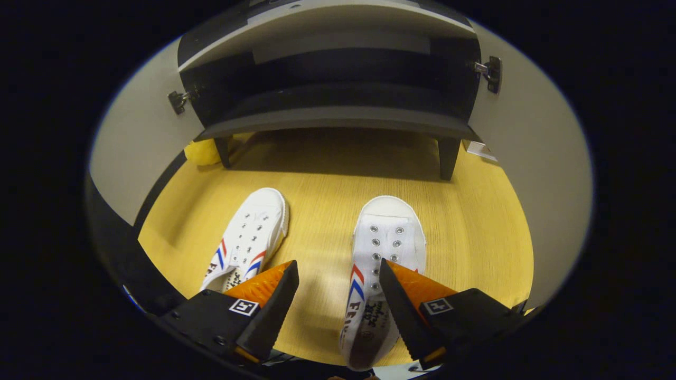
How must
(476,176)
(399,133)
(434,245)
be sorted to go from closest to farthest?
(434,245) → (476,176) → (399,133)

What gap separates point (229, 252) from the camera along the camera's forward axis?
0.165m

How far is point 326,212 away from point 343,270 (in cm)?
9.3

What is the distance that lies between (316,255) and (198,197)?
30.8cm

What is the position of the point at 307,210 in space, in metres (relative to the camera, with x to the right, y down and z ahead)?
(-0.046, 0.028, 0.238)

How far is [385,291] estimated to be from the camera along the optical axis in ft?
0.380

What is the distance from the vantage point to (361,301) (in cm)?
12.8

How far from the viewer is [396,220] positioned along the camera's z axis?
0.182 metres

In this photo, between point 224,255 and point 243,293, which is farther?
point 224,255

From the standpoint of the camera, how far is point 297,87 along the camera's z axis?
0.978ft

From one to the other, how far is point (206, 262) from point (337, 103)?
34.4cm

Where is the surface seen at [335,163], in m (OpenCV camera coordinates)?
(-0.005, -0.062, 0.295)

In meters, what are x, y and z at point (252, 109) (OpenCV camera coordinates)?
(-0.157, -0.174, 0.239)

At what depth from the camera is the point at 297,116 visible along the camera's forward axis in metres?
0.190

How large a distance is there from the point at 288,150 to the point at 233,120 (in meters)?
0.141

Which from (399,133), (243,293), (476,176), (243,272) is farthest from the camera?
(399,133)

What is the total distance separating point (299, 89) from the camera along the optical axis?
280mm

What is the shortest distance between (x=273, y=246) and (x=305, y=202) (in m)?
0.091

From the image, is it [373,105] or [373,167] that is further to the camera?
[373,167]

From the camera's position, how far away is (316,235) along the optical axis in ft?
0.698

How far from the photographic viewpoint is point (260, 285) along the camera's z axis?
0.313 feet

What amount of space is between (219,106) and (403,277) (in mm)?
431
